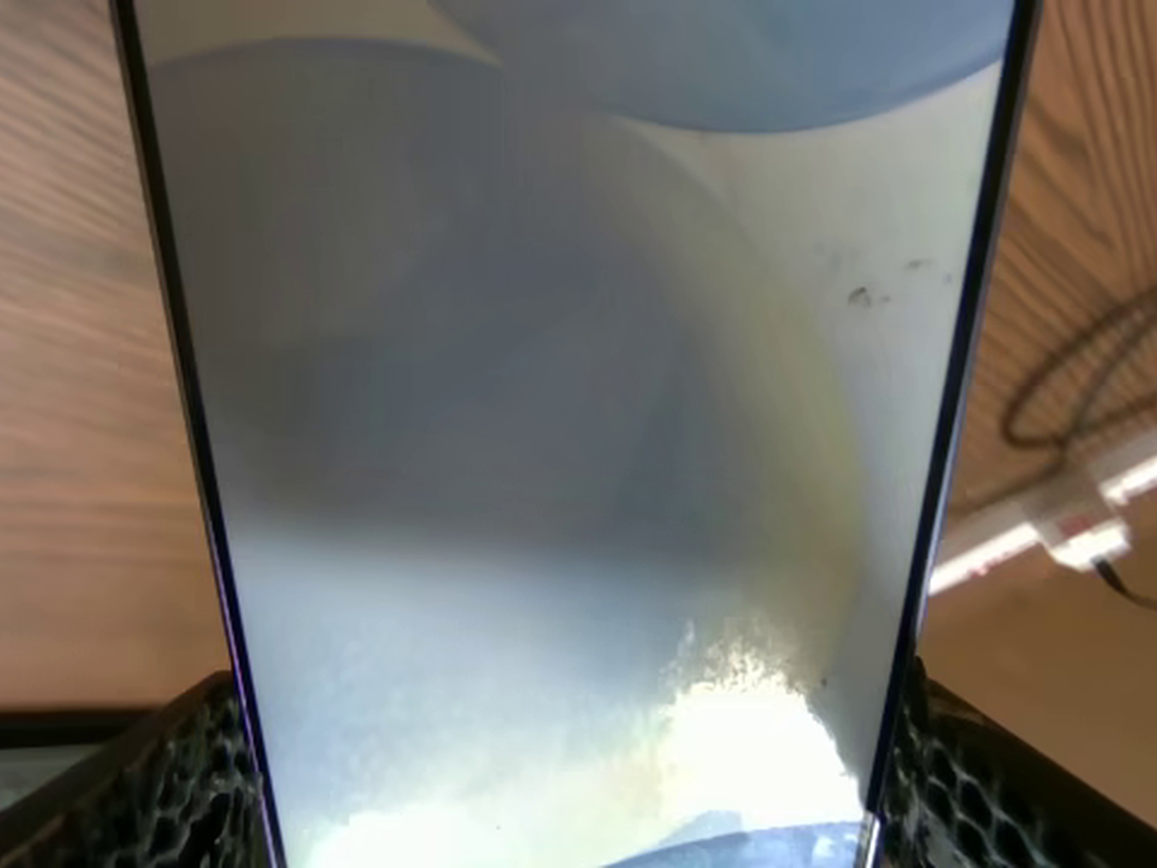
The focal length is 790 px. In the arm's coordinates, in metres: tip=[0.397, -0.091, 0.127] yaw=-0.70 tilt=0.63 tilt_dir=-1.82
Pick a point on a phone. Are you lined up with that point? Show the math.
Phone: at (572, 237)
Where the gripper would land if lowered vertically: (575, 713)
Error right in the image ≈ 0.008 m
Error up in the image ≈ 0.049 m
Image right, in the arm's axes = (cos(yaw), sin(yaw)) = (cos(-0.70), sin(-0.70)) = (0.765, -0.644)
Image up, in the arm's axes = (-sin(yaw), cos(yaw)) = (0.644, 0.765)
Move = error right * image right + error up * image up = 0.008 * (0.765, -0.644) + 0.049 * (0.644, 0.765) = (0.038, 0.032) m
Target = tip + move = (0.397, -0.091) + (0.038, 0.032) = (0.435, -0.059) m
Length of the move = sqrt(0.038^2 + 0.032^2) = 0.050 m
Lined up (within 0.02 m)? 0.050 >= 0.02, so no
